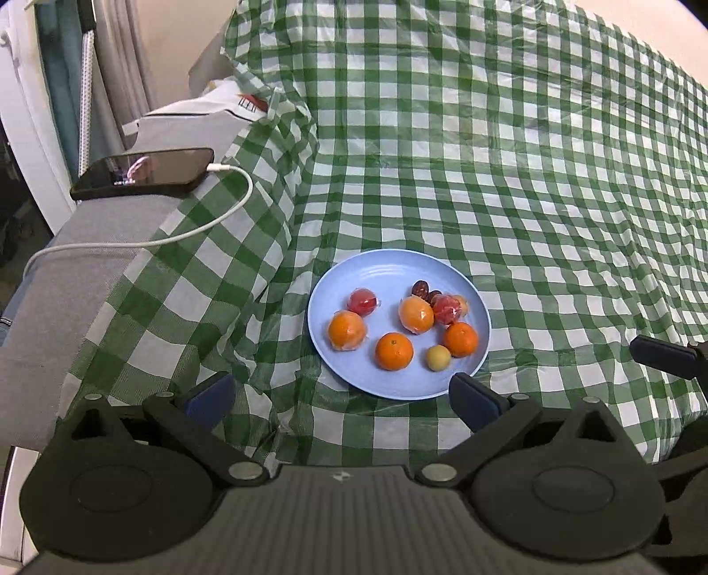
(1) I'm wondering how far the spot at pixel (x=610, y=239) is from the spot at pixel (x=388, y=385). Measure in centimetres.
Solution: About 52.7 centimetres apart.
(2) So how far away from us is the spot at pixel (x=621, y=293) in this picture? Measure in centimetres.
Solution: Its depth is about 38.7 centimetres.
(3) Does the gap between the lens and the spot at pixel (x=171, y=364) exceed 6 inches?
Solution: yes
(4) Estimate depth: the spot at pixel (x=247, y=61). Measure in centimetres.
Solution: Close to 49.8 centimetres.
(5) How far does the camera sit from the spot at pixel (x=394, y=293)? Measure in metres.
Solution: The spot at pixel (x=394, y=293) sits about 0.386 metres away.
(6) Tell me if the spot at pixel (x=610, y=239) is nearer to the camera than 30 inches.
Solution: yes
